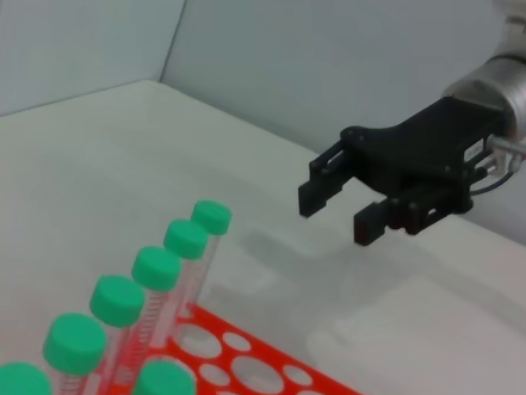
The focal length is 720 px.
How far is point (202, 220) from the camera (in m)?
0.387
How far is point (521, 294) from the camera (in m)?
0.735
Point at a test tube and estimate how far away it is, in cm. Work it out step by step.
Location: (75, 343)
Edges: (43, 351), (96, 369)
Apparent size = √((96 - 43)² + (369 - 351)²) = 56 px
True size ≈ 2.0 cm
Distance = focal length × true size / apparent size = 720 × 2.0 / 56 = 25.7 cm
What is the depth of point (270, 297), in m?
0.568
